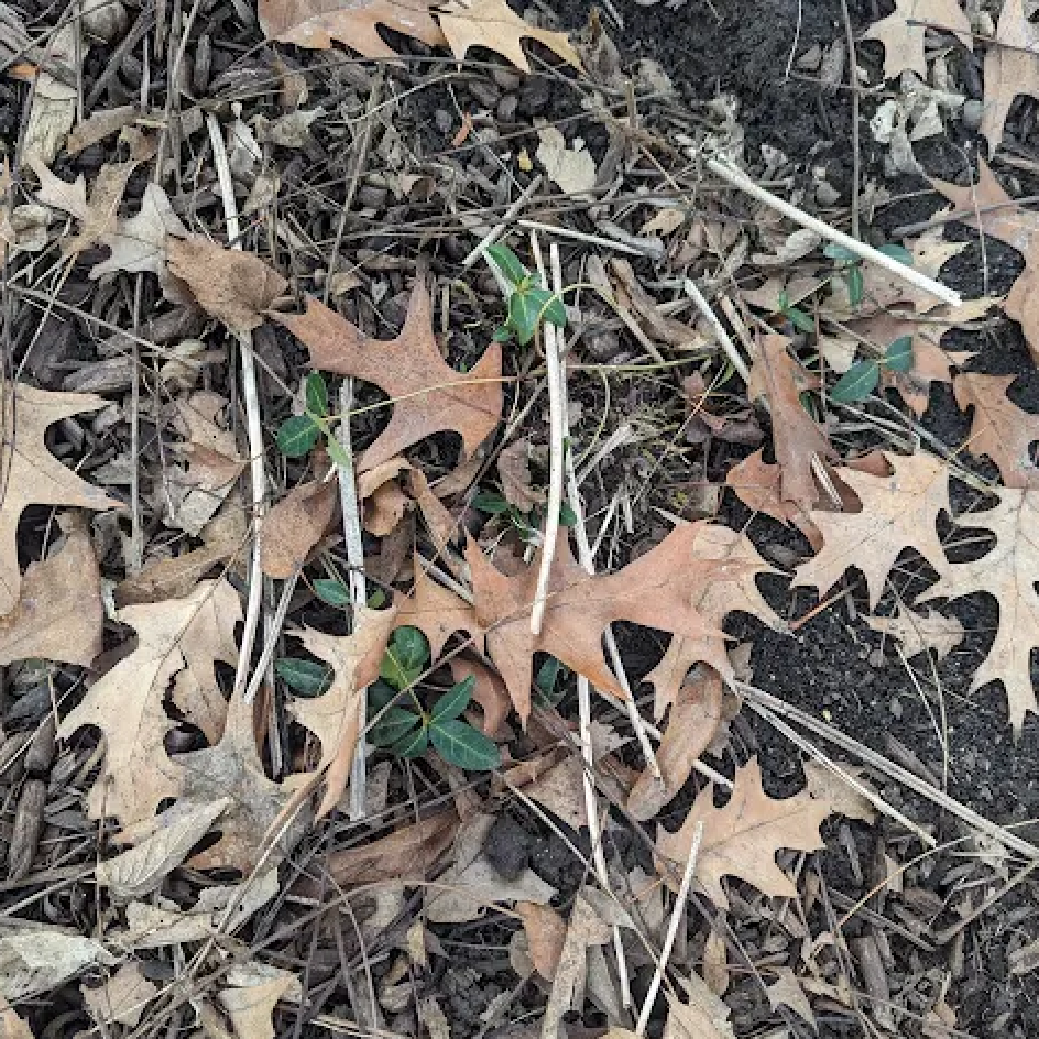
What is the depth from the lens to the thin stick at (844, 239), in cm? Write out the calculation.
Edges: (699, 156), (961, 305)
Actual span across the line of sight ≈ 14.7 cm
Span in pixels = √((961 − 699)² + (305 − 156)²) = 301 px
Focal length ≈ 1220 px
Depth = focal length × actual span / span in pixels = 1220 × 14.7 / 301 = 59.6 cm
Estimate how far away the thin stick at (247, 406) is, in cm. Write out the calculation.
Edges: (215, 115), (247, 701)
Actual span across the line of sight ≈ 26.4 cm
Span in pixels = √((247 − 215)² + (701 − 115)²) = 587 px
Depth = focal length × actual span / span in pixels = 1220 × 26.4 / 587 = 54.9 cm
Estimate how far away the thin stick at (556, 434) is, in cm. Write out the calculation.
Edges: (536, 235), (536, 637)
Actual span across the line of sight ≈ 18.4 cm
Span in pixels = 637 − 235 = 402 px
Depth = focal length × actual span / span in pixels = 1220 × 18.4 / 402 = 55.8 cm
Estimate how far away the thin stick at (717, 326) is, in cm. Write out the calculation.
Edges: (685, 278), (749, 381)
Actual span across the line of sight ≈ 5.9 cm
Span in pixels = √((749 − 685)² + (381 − 278)²) = 121 px
Depth = focal length × actual span / span in pixels = 1220 × 5.9 / 121 = 59.5 cm
